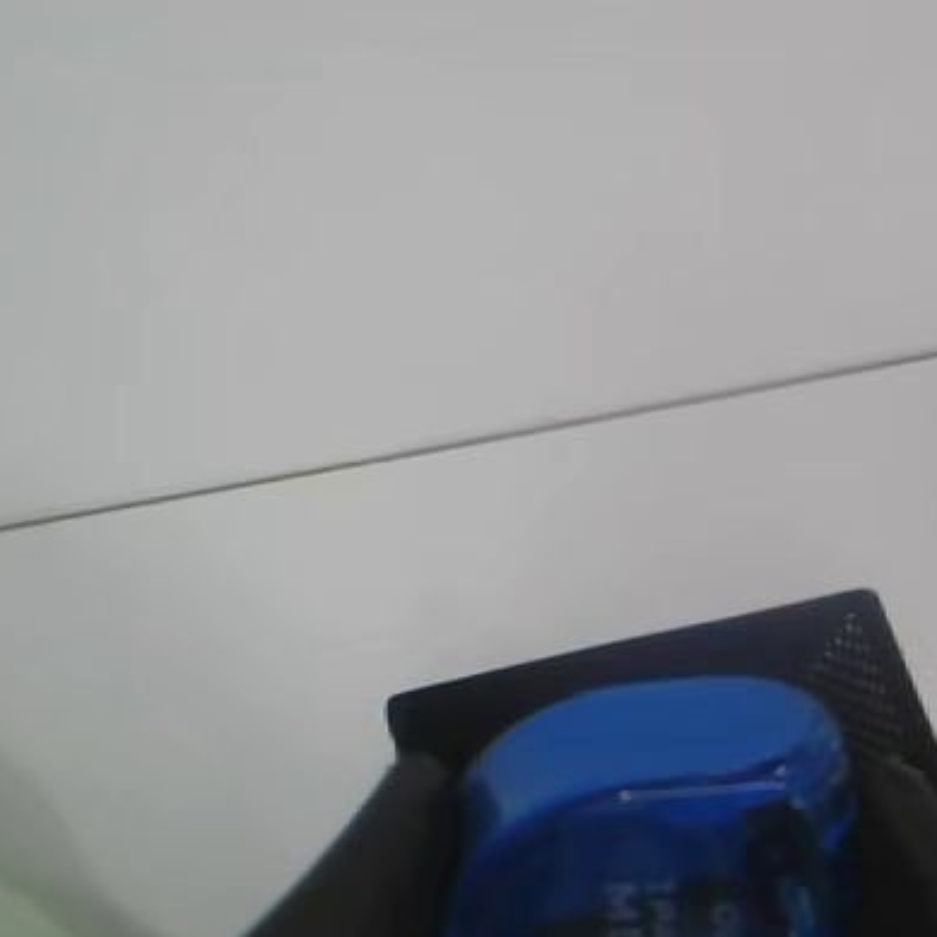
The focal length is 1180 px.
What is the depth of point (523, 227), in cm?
32.4
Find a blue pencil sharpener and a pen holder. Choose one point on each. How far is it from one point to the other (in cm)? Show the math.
Blue pencil sharpener: at (649, 897), depth ~ 10.2 cm
Pen holder: at (861, 663), depth ~ 16.2 cm
Gap across the image ~ 3.3 cm
Depth gap = 16.2 - 10.2 = 6.0 cm
Straight-line distance = sqrt(gap across the image**2 + depth gap**2) = sqrt(3.3**2 + 6.0**2) = 6.8 cm
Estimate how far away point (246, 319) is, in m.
0.30
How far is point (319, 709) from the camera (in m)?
0.26
